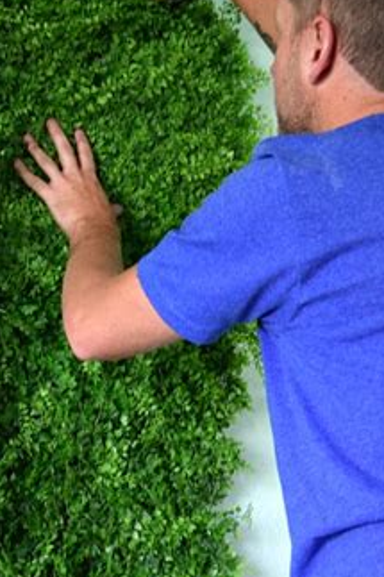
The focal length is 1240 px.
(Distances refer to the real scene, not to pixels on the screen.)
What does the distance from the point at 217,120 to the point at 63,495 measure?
65 cm

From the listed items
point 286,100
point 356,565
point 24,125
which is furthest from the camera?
point 24,125

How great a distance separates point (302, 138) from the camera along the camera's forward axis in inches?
50.8

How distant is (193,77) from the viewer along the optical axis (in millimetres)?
1926

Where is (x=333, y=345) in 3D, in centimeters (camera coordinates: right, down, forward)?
(14, 6, 125)

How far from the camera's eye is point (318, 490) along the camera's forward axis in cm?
123

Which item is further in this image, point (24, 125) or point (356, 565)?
point (24, 125)

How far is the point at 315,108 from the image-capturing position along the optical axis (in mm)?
1402

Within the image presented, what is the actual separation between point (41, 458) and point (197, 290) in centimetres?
45

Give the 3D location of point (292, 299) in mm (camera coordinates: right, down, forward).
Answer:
(102, 11, 1273)

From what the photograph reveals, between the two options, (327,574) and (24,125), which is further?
(24,125)

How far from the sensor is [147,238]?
183 centimetres

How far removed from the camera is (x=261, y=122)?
206cm

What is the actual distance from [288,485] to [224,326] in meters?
0.18

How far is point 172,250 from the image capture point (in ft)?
4.39

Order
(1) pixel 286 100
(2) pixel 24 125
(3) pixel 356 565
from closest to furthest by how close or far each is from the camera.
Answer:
(3) pixel 356 565 < (1) pixel 286 100 < (2) pixel 24 125

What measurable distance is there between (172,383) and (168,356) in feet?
0.13

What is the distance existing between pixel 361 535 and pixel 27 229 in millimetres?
724

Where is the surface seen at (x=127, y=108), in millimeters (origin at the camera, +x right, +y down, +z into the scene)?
(-96, -267, 1850)

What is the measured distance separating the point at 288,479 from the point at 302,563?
88 mm

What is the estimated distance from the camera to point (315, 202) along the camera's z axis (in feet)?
4.07

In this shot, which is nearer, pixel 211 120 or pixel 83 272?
pixel 83 272

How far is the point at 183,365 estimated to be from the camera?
181 centimetres
